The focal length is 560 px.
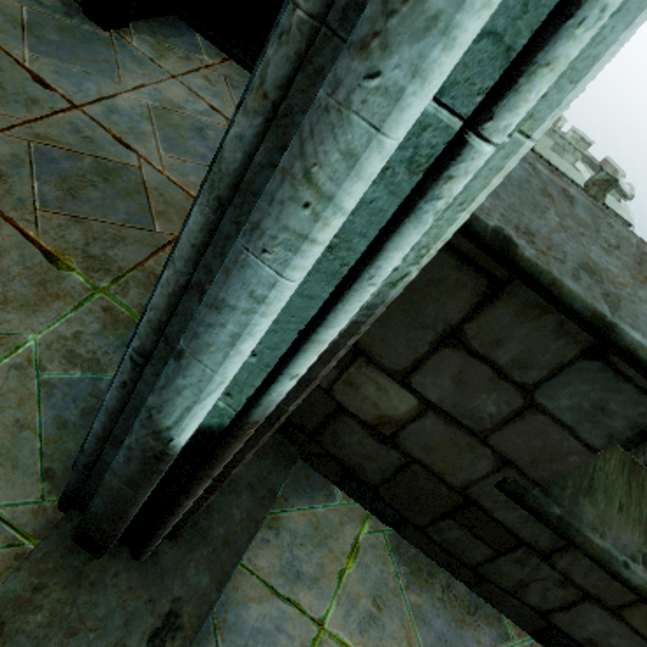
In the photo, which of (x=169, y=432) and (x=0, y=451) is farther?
(x=0, y=451)

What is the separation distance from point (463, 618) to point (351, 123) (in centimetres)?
279

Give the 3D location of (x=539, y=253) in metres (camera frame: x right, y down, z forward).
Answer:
(0.75, -0.24, 2.01)

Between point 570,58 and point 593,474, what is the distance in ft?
7.88

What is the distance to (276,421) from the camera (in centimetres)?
169

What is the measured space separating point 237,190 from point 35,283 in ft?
6.94

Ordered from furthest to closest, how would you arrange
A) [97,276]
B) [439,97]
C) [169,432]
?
1. [97,276]
2. [169,432]
3. [439,97]

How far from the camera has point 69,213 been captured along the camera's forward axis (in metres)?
3.25

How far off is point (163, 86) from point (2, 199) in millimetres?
2109

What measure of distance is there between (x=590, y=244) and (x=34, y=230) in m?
2.75

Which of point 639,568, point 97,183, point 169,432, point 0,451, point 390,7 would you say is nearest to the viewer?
point 390,7

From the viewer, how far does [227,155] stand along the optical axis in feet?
3.64

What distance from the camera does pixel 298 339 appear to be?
1.30m

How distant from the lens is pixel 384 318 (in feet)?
7.66

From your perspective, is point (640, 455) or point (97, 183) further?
point (640, 455)

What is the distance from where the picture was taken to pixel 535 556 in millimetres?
2721

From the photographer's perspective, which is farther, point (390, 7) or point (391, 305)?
point (391, 305)

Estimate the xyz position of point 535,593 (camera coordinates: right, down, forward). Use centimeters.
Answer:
(107, 137, 285)

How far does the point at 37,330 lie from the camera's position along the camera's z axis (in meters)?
2.67

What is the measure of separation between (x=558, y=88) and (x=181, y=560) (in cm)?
214

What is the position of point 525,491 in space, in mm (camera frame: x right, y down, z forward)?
(891, 750, 2511)

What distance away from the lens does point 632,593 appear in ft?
8.57

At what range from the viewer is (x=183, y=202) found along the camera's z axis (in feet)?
12.6
